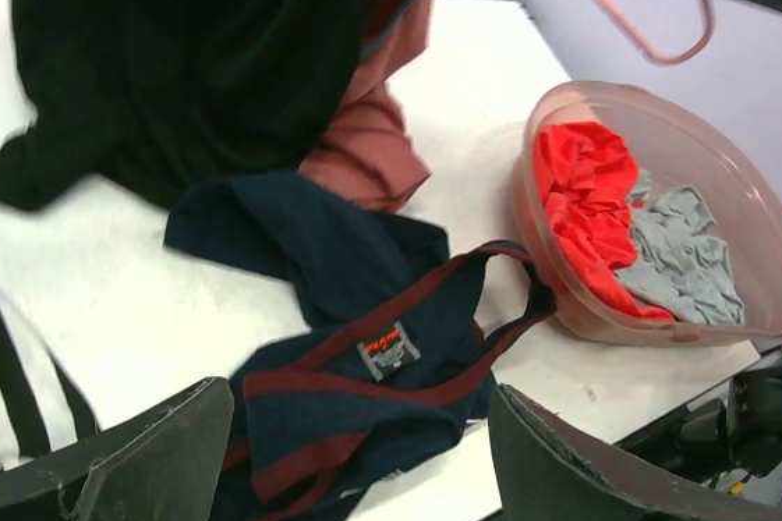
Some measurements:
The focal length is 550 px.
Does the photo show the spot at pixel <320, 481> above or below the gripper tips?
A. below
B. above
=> A
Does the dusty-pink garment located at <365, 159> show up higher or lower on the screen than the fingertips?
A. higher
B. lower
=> A
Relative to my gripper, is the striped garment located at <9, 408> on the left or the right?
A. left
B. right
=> A
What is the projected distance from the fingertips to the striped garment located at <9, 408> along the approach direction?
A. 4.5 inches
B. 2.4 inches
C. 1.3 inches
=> A
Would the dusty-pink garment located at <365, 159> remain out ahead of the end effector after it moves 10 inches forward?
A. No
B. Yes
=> B
